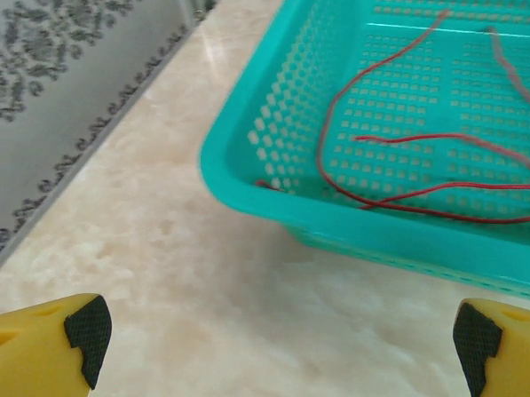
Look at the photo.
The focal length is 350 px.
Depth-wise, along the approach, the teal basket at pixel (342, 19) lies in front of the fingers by 29.9 cm.
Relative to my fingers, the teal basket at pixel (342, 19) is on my right.
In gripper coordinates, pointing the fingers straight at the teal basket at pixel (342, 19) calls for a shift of 5.8 cm right and 6.9 cm up.
